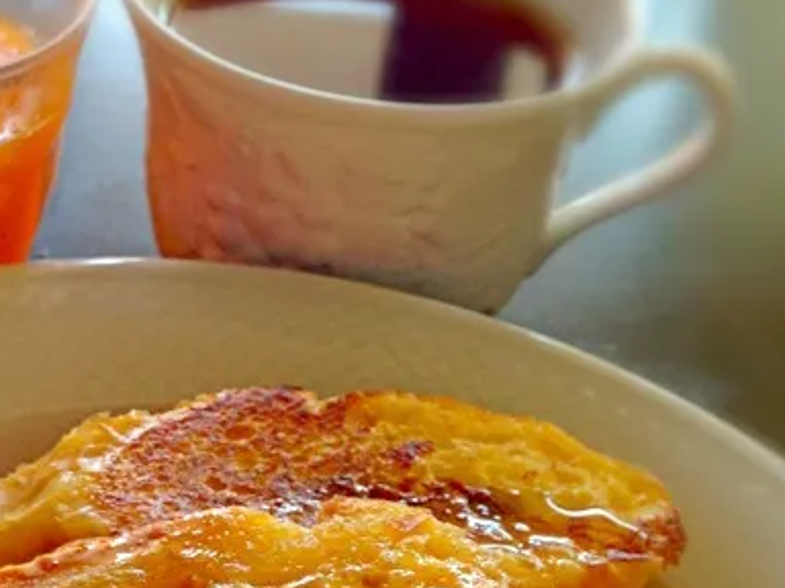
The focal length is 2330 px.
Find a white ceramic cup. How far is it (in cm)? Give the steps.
Location: (383, 150)
Edge pixels: (146, 68), (718, 137)
Size in pixels = √((718 - 146)² + (137 - 68)²) = 576 px
Physical size ≈ 10.1 cm
Depth = focal length × physical size / size in pixels = 2330 × 10.1 / 576 = 40.9 cm
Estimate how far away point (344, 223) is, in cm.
40.5
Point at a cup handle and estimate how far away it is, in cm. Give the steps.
Location: (673, 160)
Edge pixels: (544, 258), (716, 56)
Size in pixels = √((716 - 544)² + (258 - 56)²) = 265 px
Physical size ≈ 4.8 cm
Depth = focal length × physical size / size in pixels = 2330 × 4.8 / 265 = 42.2 cm
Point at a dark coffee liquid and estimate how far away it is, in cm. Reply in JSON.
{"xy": [375, 27], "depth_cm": 44.9}
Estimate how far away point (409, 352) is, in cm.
40.5
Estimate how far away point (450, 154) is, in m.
0.391
